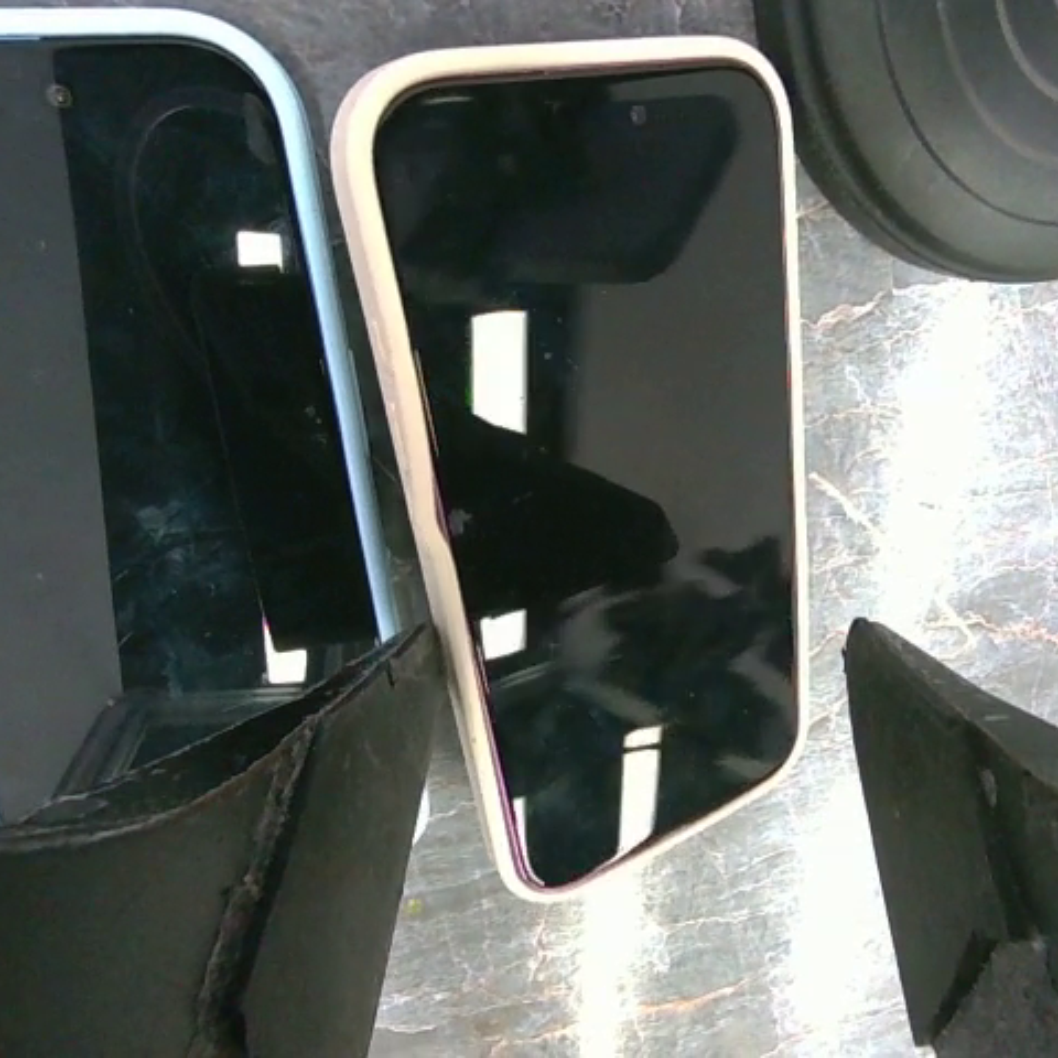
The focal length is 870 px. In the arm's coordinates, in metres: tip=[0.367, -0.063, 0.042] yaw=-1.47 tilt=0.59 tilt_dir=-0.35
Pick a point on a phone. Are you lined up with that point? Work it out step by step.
Phone: pixel (569, 210)
Where the gripper would land: (624, 607)
Offset right in the picture: about -0.008 m
Offset up in the picture: about 0.069 m
Picture right, in the arm's axes = (cos(yaw), sin(yaw)) = (cos(-1.47), sin(-1.47)) = (0.101, -0.995)
Picture up, in the arm's axes = (-sin(yaw), cos(yaw)) = (0.995, 0.101)
Move = offset right * picture right + offset up * picture up = -0.008 * (0.101, -0.995) + 0.069 * (0.995, 0.101) = (0.068, 0.015) m
Target = tip + move = (0.367, -0.063) + (0.068, 0.015) = (0.435, -0.048) m
Distance to move = sqrt(0.068^2 + 0.015^2) = 0.070 m
Lined up (within 0.02 m)? 0.070 >= 0.02, so no
